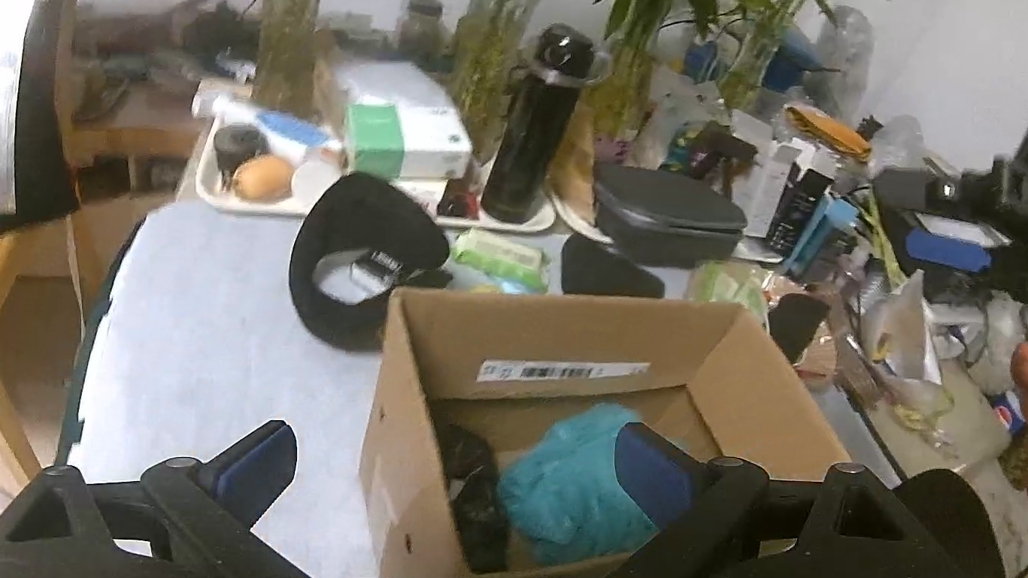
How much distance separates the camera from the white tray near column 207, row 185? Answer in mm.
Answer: 568 millimetres
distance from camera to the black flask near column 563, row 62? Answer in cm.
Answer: 54 centimetres
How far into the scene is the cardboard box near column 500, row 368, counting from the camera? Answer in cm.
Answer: 34 centimetres
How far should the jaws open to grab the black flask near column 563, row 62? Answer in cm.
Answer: 6 centimetres
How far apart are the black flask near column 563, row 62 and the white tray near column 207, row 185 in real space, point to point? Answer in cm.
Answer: 41 centimetres
